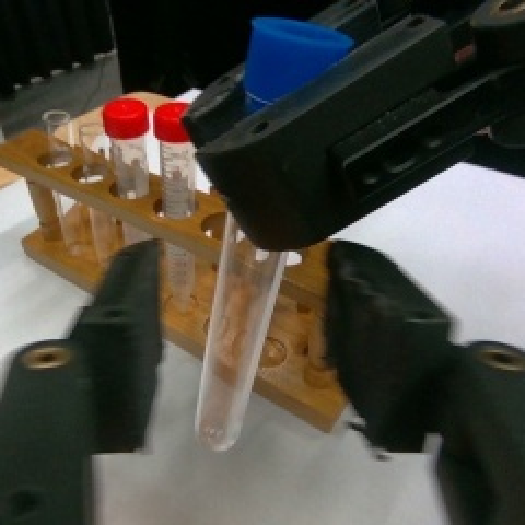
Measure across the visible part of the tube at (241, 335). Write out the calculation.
Real size ~ 1.3 cm
Edge pixels: (209, 329), (262, 339)
Size in the image = sqrt((262 - 209)**2 + (339 - 329)**2) = 54 px
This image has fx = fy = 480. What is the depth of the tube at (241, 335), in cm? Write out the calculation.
Distance from the camera = focal length * real size / size in the image = 480 * 1.3 / 54 = 11.6 cm
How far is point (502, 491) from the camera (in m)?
0.053
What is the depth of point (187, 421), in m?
0.240
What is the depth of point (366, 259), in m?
0.092
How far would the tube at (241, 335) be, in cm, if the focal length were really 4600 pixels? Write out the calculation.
Distance from the camera = focal length * real size / size in the image = 4600 * 1.3 / 54 = 110.7 cm
